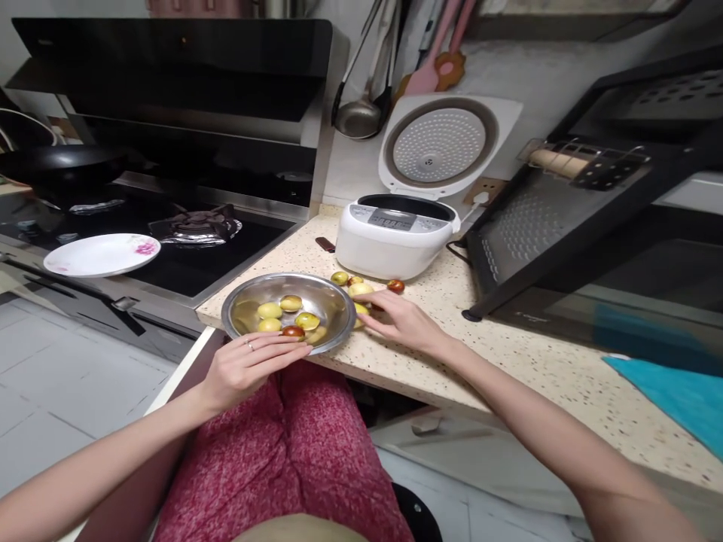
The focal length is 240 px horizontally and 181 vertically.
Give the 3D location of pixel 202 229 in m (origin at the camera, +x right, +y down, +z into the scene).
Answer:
(-0.411, -0.143, 0.539)

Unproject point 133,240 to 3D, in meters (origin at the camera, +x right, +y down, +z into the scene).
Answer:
(-0.525, -0.094, 0.448)

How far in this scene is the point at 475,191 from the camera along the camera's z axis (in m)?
0.68

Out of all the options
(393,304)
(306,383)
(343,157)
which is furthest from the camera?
(343,157)

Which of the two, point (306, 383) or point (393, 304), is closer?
point (393, 304)

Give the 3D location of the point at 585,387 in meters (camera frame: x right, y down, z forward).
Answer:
(0.328, 0.233, 0.442)

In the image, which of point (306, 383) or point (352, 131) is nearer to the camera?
point (306, 383)

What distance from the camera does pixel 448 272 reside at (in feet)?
2.12

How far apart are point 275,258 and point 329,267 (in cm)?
13.2

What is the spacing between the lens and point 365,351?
378 mm

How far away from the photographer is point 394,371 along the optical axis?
36.4 cm

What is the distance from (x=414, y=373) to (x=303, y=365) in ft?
0.90

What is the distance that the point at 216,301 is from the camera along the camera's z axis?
0.39m

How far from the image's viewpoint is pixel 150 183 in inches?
34.10

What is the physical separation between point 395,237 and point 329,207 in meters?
0.46

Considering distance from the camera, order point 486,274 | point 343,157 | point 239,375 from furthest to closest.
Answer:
point 343,157 → point 486,274 → point 239,375

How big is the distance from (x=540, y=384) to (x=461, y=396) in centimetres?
14.1

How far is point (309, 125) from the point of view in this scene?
535 millimetres

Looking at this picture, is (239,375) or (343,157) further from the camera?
(343,157)

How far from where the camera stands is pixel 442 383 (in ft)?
1.21

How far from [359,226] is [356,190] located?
41.9 cm

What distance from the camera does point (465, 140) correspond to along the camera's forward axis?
53.7 centimetres

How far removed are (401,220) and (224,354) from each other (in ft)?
1.25
